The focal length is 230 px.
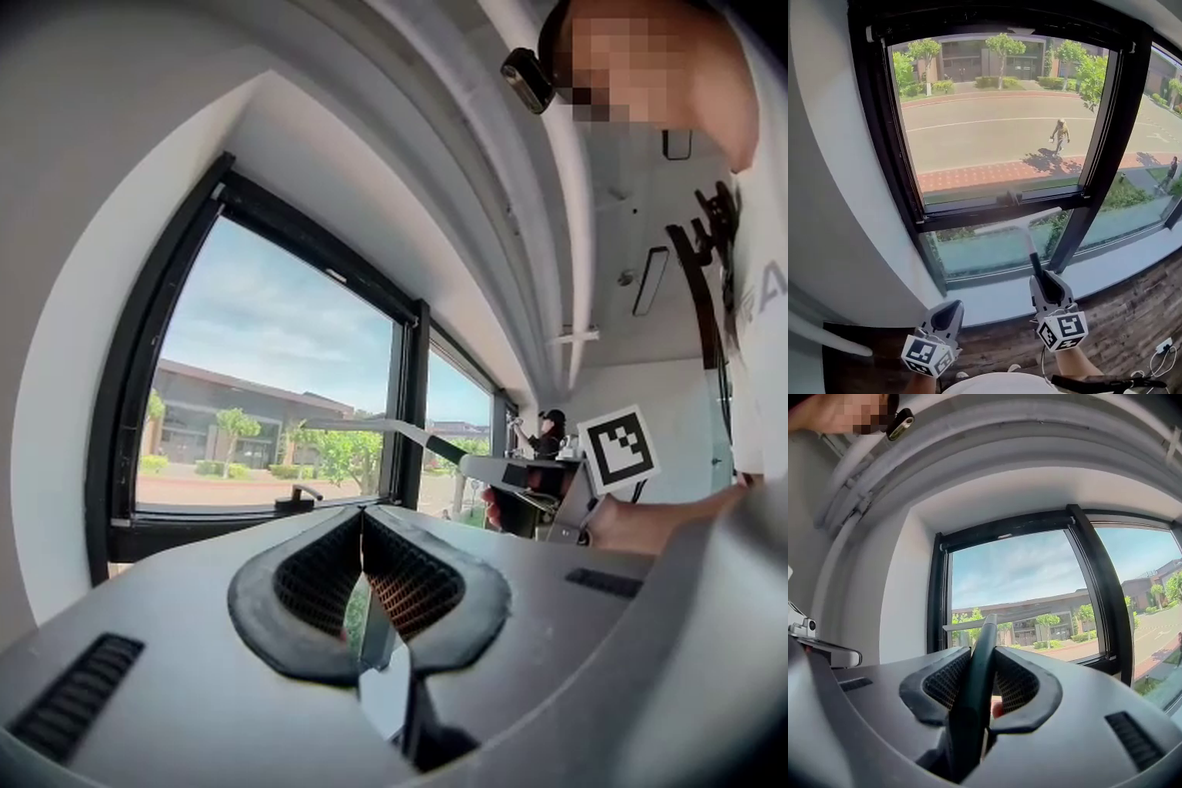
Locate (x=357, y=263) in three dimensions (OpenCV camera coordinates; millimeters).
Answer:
(-119, -466, 759)

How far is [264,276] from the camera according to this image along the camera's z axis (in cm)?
56.8

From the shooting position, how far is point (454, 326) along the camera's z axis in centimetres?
123.4

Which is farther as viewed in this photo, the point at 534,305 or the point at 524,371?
the point at 524,371

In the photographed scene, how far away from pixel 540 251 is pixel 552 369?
176.8 centimetres

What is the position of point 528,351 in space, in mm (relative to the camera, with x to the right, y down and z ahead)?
(1249, -385, 2032)

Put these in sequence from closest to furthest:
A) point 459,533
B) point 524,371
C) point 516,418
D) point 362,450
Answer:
1. point 459,533
2. point 362,450
3. point 524,371
4. point 516,418

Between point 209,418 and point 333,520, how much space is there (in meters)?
0.540

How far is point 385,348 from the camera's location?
98.6cm

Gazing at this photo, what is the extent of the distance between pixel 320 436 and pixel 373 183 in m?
0.753

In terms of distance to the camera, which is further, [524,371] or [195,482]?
[524,371]

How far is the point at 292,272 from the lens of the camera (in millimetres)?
641

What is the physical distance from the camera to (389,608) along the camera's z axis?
8.2cm

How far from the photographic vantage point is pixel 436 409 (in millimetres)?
1333

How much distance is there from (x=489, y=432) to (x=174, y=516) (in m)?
2.462

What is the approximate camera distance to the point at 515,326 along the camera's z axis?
5.352 feet

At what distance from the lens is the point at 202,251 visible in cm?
41.8

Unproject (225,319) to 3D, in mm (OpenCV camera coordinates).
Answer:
(-420, -192, 481)

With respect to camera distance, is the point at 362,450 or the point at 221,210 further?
the point at 362,450

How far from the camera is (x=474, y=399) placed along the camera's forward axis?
1926 millimetres

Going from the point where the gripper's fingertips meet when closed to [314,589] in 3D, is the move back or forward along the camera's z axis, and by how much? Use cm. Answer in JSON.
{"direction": "back", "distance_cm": 4.2}

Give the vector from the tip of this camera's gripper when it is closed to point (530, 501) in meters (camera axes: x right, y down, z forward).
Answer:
(0.146, 0.052, 0.099)

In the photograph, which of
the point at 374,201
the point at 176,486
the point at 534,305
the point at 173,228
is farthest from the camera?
the point at 534,305

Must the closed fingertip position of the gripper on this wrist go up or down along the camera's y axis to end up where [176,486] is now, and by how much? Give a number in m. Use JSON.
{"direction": "down", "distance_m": 0.157}

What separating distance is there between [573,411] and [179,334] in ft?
14.527

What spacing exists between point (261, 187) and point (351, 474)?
3.187 ft

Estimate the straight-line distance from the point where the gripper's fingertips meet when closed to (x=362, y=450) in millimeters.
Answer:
762
